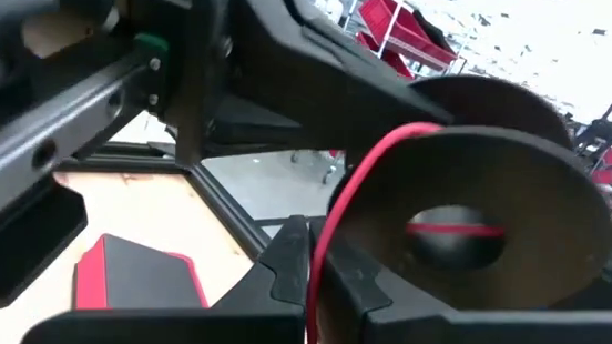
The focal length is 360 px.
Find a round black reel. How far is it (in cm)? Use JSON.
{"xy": [496, 170], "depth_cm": 8.1}
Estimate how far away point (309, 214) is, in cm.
239.4
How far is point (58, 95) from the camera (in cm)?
7.1
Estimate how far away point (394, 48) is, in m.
2.832
